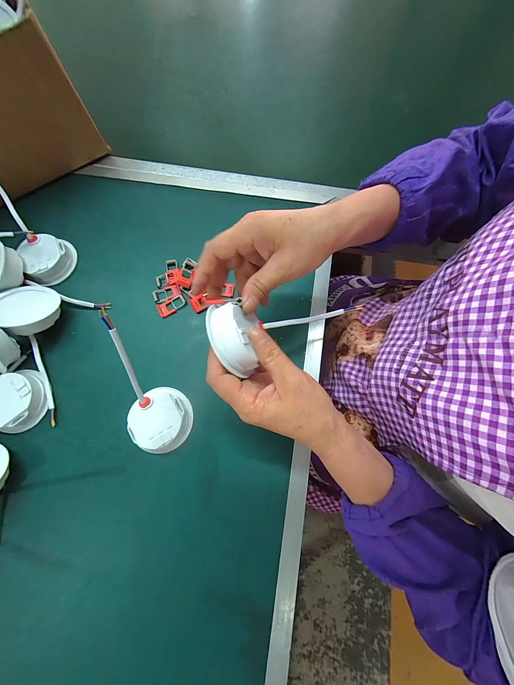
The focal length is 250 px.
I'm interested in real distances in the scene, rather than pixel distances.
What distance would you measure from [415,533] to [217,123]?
2.119ft

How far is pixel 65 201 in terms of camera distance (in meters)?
0.386

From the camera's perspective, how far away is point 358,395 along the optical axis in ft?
1.058

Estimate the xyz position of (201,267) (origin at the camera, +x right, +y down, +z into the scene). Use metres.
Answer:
(-0.048, -0.065, 0.220)

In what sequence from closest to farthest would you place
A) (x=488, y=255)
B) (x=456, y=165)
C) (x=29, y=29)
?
(x=488, y=255), (x=456, y=165), (x=29, y=29)

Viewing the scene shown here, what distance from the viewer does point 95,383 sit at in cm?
30.9

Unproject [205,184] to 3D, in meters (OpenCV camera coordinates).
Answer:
(-0.079, -0.243, 0.390)

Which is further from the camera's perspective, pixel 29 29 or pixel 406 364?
pixel 29 29

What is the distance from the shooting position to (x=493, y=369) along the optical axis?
0.561 feet

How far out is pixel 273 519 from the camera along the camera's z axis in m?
0.277

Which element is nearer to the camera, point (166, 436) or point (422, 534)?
point (422, 534)

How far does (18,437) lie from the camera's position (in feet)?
0.955

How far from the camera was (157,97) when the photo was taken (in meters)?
0.452

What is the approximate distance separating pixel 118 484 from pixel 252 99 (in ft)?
2.105

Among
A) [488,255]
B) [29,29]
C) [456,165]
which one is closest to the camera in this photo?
[488,255]

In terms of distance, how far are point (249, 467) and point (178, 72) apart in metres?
0.686

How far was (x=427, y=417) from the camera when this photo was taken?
0.205 m

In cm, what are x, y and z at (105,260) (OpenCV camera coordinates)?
(-21.6, -11.8, 36.4)

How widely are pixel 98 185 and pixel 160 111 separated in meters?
0.196

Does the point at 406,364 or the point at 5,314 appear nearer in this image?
the point at 406,364

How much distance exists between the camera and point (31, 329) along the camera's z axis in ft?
0.978

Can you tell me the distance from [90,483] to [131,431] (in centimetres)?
7.6

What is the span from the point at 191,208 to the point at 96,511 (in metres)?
0.412
